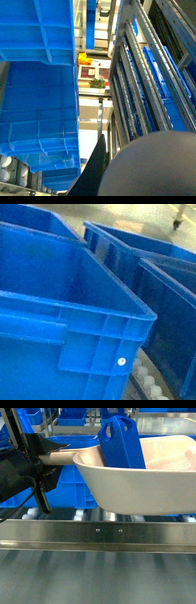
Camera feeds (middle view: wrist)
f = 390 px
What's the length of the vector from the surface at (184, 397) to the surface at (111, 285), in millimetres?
approximately 226 millimetres
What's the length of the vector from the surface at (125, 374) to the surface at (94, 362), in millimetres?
approximately 50 millimetres
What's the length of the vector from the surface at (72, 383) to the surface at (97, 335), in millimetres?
approximately 72 millimetres
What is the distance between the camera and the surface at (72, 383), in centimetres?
approximately 47.3 centimetres
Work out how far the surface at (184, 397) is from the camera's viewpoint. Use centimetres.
approximately 63.9 centimetres
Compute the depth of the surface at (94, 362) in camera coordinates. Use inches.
approximately 18.4 inches
